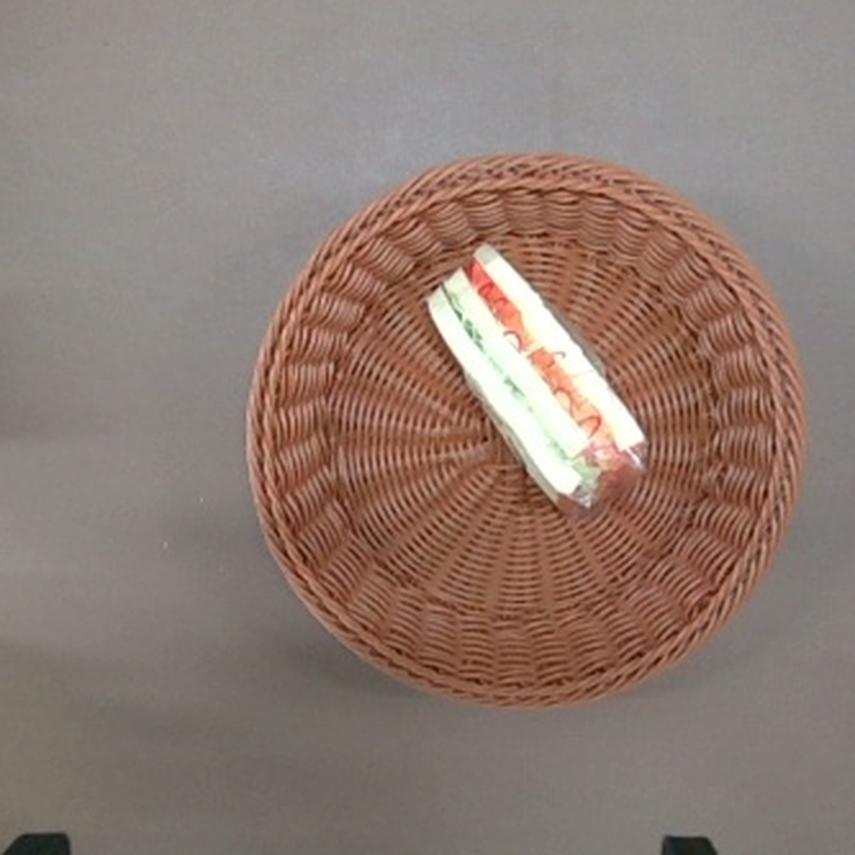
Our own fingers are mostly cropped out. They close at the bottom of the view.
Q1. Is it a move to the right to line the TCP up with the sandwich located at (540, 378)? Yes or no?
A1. yes

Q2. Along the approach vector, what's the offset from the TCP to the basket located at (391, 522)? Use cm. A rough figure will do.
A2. 42

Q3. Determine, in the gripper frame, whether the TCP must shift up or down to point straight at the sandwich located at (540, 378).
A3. up

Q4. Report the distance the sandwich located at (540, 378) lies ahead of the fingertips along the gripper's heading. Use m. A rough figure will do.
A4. 0.33

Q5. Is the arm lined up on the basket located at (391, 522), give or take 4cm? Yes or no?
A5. yes

